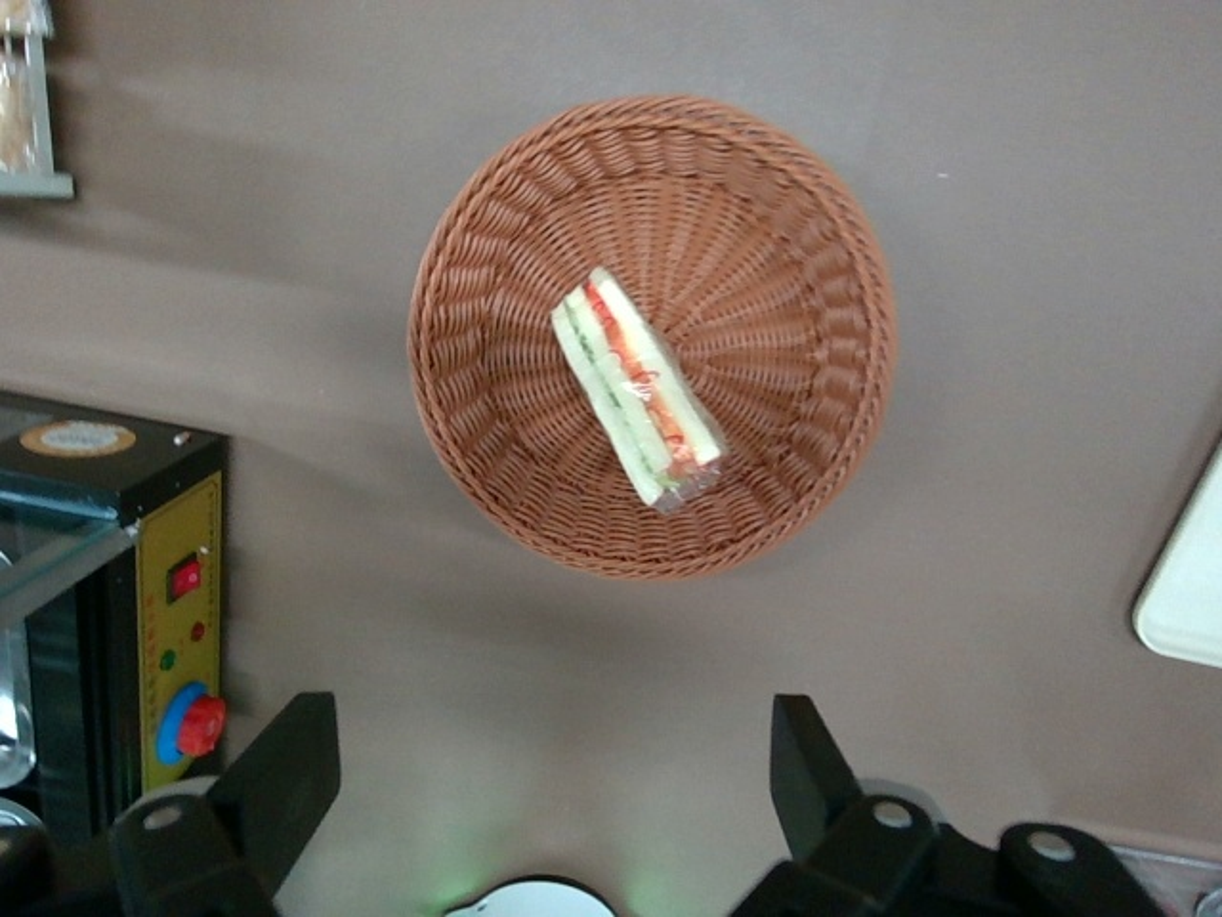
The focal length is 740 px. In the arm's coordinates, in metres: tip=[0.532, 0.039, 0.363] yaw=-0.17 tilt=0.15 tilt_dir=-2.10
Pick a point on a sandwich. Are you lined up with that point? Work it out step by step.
Sandwich: at (638, 386)
Where the gripper would land: (616, 418)
Error right in the image ≈ 0.013 m
Error up in the image ≈ 0.018 m
Image right, in the arm's axes = (cos(yaw), sin(yaw)) = (cos(-0.17), sin(-0.17)) = (0.986, -0.169)
Image up, in the arm's axes = (-sin(yaw), cos(yaw)) = (0.169, 0.986)
Move = error right · image right + error up · image up = 0.013 · (0.986, -0.169) + 0.018 · (0.169, 0.986) = (0.016, 0.016) m
New position = tip + move = (0.532, 0.039) + (0.016, 0.016) = (0.548, 0.055) m
Distance to move = √(0.016² + 0.016²) = 0.023 m
Lined up (within 0.02 m)? 0.023 ≥ 0.02, so no
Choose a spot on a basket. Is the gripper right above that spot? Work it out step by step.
Basket: at (764, 249)
Where the gripper would land: (616, 418)
Error right in the image ≈ 0.090 m
Error up in the image ≈ 0.090 m
Image right, in the arm's axes = (cos(yaw), sin(yaw)) = (cos(-0.17), sin(-0.17)) = (0.986, -0.169)
Image up, in the arm's axes = (-sin(yaw), cos(yaw)) = (0.169, 0.986)
Move = error right · image right + error up · image up = 0.090 · (0.986, -0.169) + 0.090 · (0.169, 0.986) = (0.104, 0.074) m
New position = tip + move = (0.532, 0.039) + (0.104, 0.074) = (0.636, 0.113) m
Distance to move = √(0.104² + 0.074²) = 0.128 m
Lined up (within 0.02 m)? 0.128 ≥ 0.02, so no
